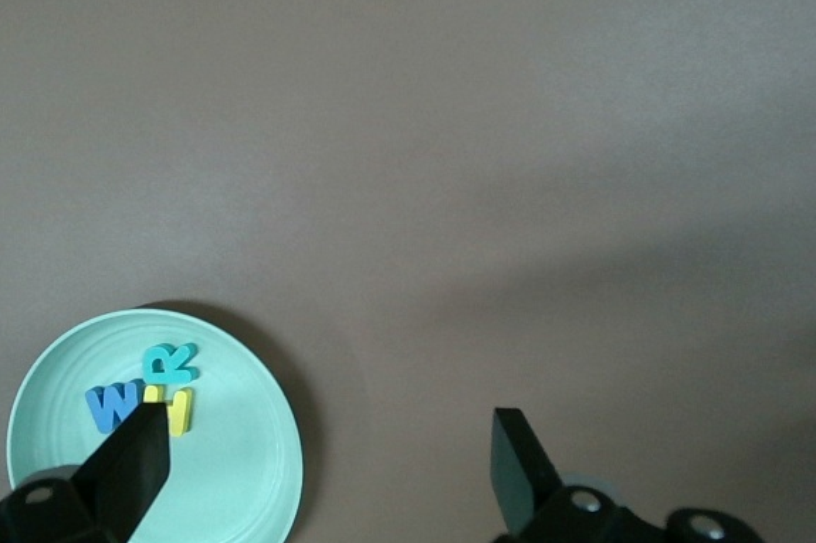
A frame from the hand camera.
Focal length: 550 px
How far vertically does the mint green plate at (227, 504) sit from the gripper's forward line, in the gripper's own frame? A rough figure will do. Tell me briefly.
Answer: Roughly 14 cm down.
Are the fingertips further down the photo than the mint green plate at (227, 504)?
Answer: No.
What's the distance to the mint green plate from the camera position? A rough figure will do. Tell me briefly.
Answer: I'd estimate 37 cm.
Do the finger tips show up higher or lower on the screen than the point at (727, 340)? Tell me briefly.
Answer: The finger tips are lower in the picture.
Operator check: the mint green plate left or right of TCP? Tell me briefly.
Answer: Confirmed: left.
